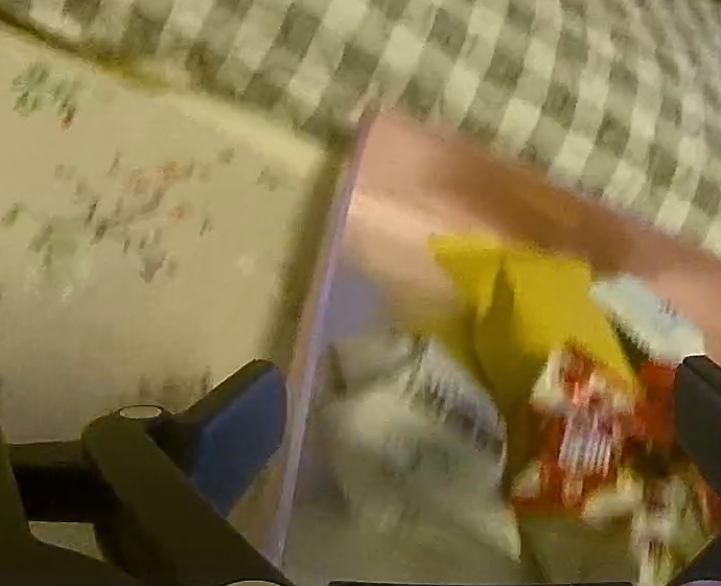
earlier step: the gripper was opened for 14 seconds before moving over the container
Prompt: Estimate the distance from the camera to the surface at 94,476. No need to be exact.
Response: 0.09 m

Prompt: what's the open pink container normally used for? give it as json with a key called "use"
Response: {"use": "holding or storing small items"}

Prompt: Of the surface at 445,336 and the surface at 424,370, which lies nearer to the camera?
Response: the surface at 424,370

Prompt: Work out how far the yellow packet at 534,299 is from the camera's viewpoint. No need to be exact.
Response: 0.27 m

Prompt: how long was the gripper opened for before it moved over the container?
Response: it was opened for 14 seconds.

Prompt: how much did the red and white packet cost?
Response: can't tell from the photo

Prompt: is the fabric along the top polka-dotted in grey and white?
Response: no, it's checked

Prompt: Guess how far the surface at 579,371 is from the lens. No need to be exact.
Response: 0.24 m

